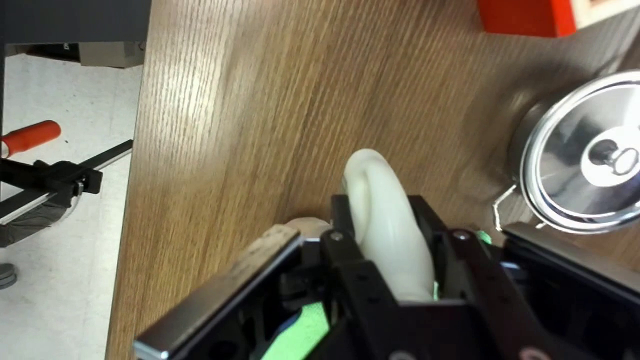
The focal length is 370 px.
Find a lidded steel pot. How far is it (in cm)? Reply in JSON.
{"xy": [575, 169], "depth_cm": 22.1}
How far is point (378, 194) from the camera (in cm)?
15.3
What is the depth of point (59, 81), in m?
0.92
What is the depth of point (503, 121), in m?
0.25
